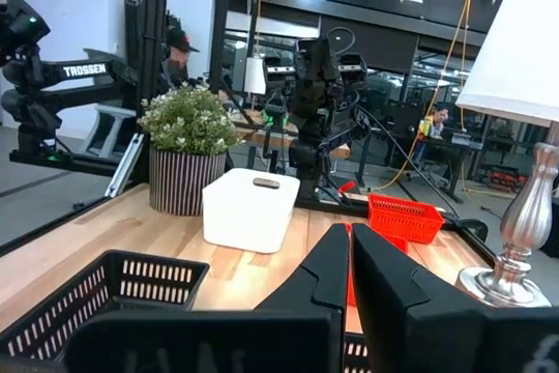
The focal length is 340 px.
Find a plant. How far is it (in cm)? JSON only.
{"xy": [186, 123], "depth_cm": 58.5}
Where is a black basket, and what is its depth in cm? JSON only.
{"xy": [129, 280], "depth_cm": 36.8}
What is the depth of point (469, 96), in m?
0.416
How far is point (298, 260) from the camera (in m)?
0.529
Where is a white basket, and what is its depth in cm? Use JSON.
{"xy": [248, 208], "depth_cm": 51.1}
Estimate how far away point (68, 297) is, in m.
0.301
